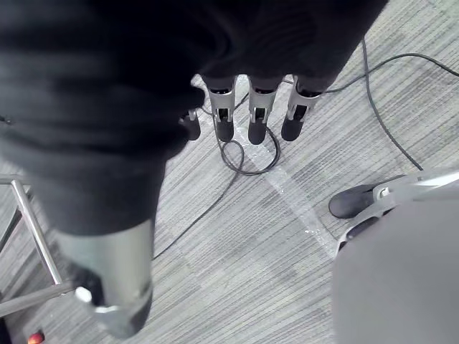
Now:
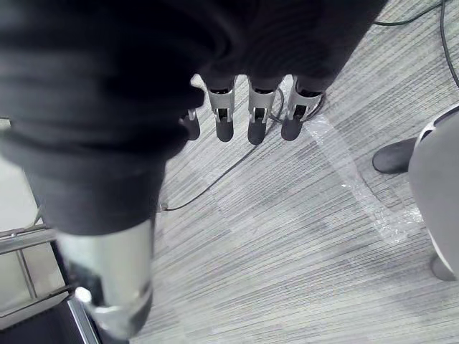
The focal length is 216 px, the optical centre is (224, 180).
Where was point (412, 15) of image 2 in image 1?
[343, 84]
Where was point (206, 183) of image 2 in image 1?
[172, 235]
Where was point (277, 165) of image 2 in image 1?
[244, 214]
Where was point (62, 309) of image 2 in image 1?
out of view
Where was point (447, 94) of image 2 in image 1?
[382, 147]
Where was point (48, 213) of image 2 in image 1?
on the gripper
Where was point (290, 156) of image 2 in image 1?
[254, 205]
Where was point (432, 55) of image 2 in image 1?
[364, 115]
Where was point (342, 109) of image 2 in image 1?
[296, 161]
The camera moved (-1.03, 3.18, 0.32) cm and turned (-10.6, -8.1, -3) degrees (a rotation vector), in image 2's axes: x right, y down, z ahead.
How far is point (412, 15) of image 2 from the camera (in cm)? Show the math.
Same point in image 1: (343, 84)
Lens distortion: too large to triangulate
Depth by eye ≈ 45.7 cm
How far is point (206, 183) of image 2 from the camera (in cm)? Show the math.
Same point in image 1: (172, 235)
Lens distortion: small
Corrected for the turn = (172, 235) rotated by (10.6, 8.1, 3) degrees = (203, 191)
Shift in y = 191 − 183 = 8 px, too small to triangulate
Depth by eye ≈ 78.9 cm
